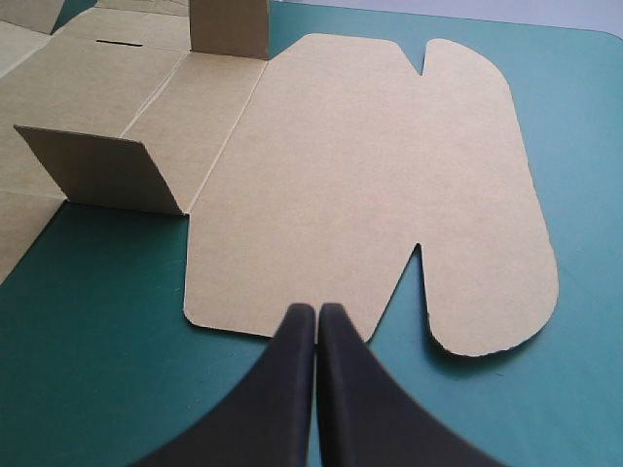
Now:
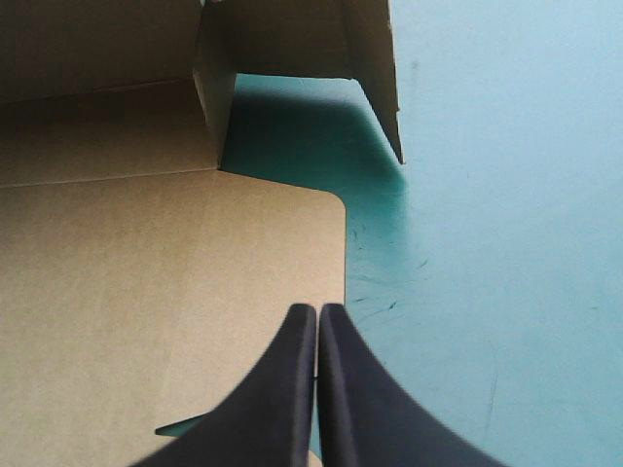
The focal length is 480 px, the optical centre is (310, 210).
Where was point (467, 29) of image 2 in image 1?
[422, 136]
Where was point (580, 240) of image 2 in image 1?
[490, 317]
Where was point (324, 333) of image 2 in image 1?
on the gripper
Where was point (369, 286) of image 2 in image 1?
hidden
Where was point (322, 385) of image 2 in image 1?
on the gripper
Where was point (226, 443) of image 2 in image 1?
on the gripper
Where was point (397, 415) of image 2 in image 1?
on the gripper
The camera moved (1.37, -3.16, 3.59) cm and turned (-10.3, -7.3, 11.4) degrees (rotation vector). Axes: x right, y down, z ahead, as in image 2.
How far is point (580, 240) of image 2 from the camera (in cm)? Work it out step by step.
In image 1: (490, 317)
Lens distortion: small
Without the rotation = (490, 317) rotated by (10.3, 7.3, -11.4) degrees = (570, 188)
Disparity in y = 188 - 240 = -52 px
Pixels from centre = 188 - 210 = -22 px
Depth = (focal length * move down - pixels from centre * move ahead) / disparity = (480 * (-3.16) - (-22) * 3.59) / (-52) = (-1516.8 - (-78.98)) / (-52) = -1437.82 / (-52) = 27.7 cm
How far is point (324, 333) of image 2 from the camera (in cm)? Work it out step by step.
In image 1: it moves with the camera, so can't triangulate
Depth by eye ≈ 10.1 cm
